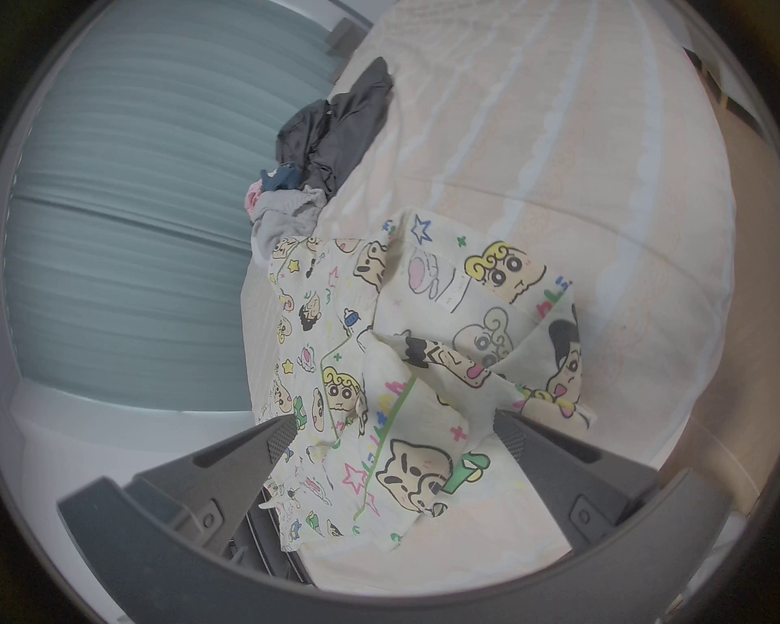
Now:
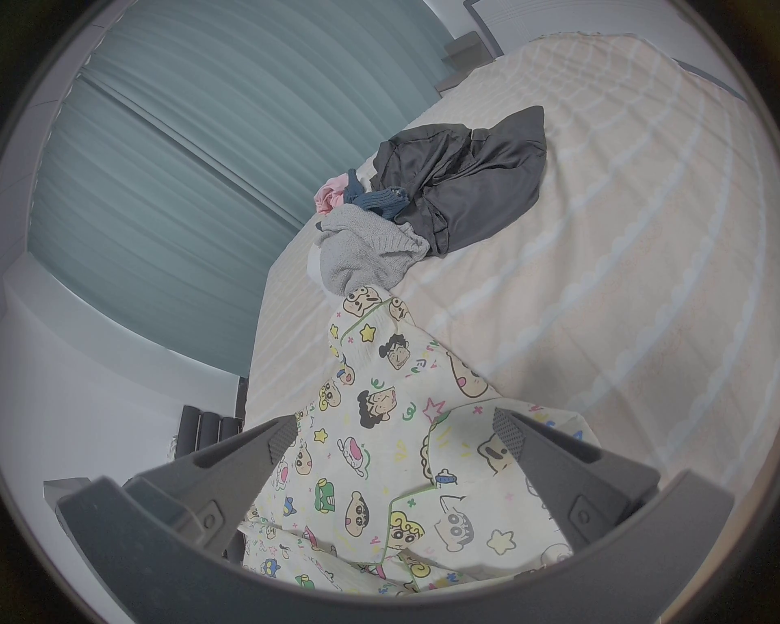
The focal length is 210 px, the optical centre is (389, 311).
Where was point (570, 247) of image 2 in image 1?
[403, 131]
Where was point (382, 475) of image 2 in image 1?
[322, 356]
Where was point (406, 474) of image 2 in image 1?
[334, 341]
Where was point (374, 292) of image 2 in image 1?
[293, 239]
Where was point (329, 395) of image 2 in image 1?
[283, 328]
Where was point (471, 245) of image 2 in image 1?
[350, 175]
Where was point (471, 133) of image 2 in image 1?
[328, 102]
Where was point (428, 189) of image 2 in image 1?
[312, 155]
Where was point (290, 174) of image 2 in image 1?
[228, 206]
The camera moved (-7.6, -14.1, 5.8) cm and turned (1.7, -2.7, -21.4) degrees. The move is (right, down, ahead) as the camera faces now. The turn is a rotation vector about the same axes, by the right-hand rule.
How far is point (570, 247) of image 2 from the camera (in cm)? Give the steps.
Same point in image 1: (403, 131)
Lens distortion: too large to triangulate
Estimated depth ≈ 17.3 cm
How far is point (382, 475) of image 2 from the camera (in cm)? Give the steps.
Same point in image 1: (322, 356)
Lens distortion: too large to triangulate
Estimated depth ≈ 18.4 cm
